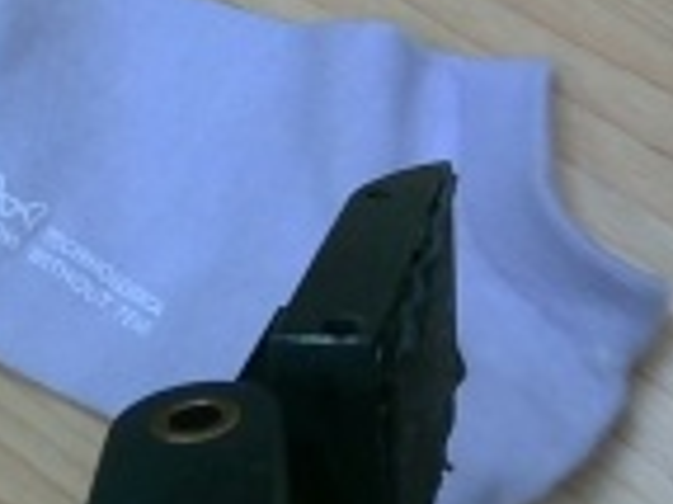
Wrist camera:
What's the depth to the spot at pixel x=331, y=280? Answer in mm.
82
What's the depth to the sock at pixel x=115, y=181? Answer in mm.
206
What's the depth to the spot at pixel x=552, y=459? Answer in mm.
145
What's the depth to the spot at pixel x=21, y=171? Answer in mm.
204
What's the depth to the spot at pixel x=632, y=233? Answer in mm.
168
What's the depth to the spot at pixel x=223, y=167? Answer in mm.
199
